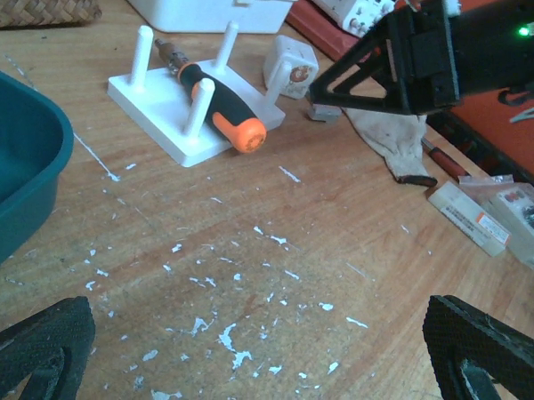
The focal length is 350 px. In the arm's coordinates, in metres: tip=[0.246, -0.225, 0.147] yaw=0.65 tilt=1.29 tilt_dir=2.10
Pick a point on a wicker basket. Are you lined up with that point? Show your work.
Wicker basket: at (1, 0)
Spot straight below the gripper: below the image
Error right in the image ≈ -0.219 m
Error up in the image ≈ 0.298 m
Image right, in the arm's axes = (cos(yaw), sin(yaw)) = (cos(0.65), sin(0.65)) = (0.796, 0.605)
Image up, in the arm's axes = (-sin(yaw), cos(yaw)) = (-0.605, 0.796)
Move = error right × image right + error up × image up = -0.219 × (0.796, 0.605) + 0.298 × (-0.605, 0.796) = (-0.355, 0.105) m
Target = tip + move = (0.246, -0.225) + (-0.355, 0.105) = (-0.109, -0.120) m
Distance to move = √((-0.355)² + 0.105²) = 0.370 m
Lined up (within 0.02 m)? 0.370 ≥ 0.02, so no
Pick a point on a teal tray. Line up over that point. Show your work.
Teal tray: at (19, 133)
Spot straight below the gripper: below the image
Error right in the image ≈ -0.132 m
Error up in the image ≈ 0.142 m
Image right, in the arm's axes = (cos(yaw), sin(yaw)) = (cos(0.65), sin(0.65)) = (0.796, 0.605)
Image up, in the arm's axes = (-sin(yaw), cos(yaw)) = (-0.605, 0.796)
Move = error right × image right + error up × image up = -0.132 × (0.796, 0.605) + 0.142 × (-0.605, 0.796) = (-0.191, 0.033) m
Target = tip + move = (0.246, -0.225) + (-0.191, 0.033) = (0.055, -0.192) m
Distance to move = √((-0.191)² + 0.033²) = 0.194 m
Lined up to begin with (within 0.02 m)? 0.194 ≥ 0.02, so no
